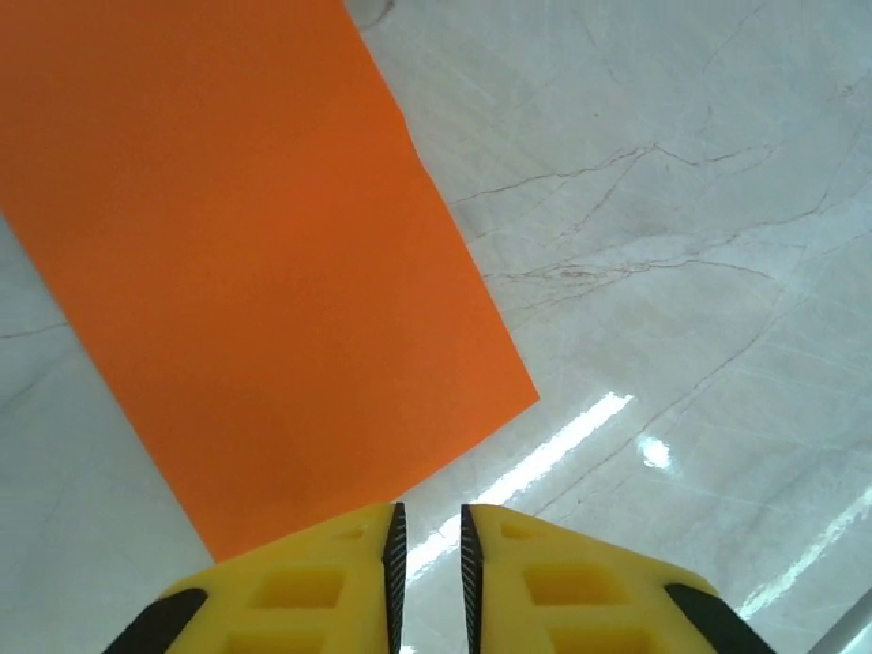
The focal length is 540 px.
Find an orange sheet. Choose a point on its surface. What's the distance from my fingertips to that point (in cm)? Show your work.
Where the fingertips would meet: at (432, 531), depth ~ 9.3 cm
Orange sheet: at (220, 198), depth ~ 13.7 cm
Forward = object depth - fingertip depth = 13.7 - 9.3 = 4.4 cm
Right of the fingertips ~ -5.4 cm
Down from the fingertips ~ -6.9 cm
Distance = sqrt(forward**2 + right**2 + down**2) = sqrt(4.4**2 + (-5.4)**2 + (-6.9)**2) = 9.8 cm
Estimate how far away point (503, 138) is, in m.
0.15
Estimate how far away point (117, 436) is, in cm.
13.1
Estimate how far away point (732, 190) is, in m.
0.17
